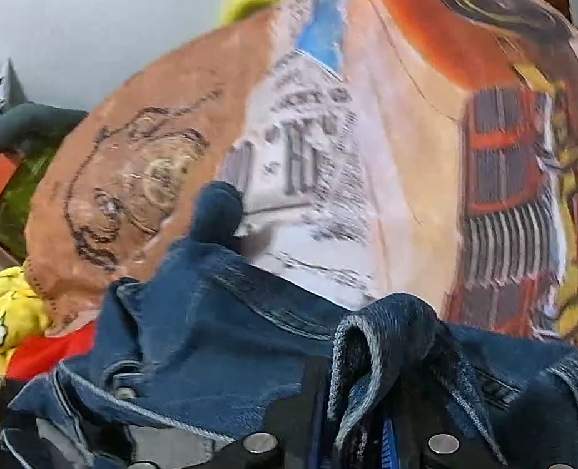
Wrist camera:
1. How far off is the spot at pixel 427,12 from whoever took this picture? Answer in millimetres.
~323 millimetres
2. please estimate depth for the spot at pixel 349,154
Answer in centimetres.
~27 centimetres
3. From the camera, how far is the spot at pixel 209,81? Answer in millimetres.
~471 millimetres
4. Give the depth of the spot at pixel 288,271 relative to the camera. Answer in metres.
~0.22 metres
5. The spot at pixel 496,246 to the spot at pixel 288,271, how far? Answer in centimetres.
~12 centimetres
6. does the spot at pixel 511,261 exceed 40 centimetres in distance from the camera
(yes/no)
no
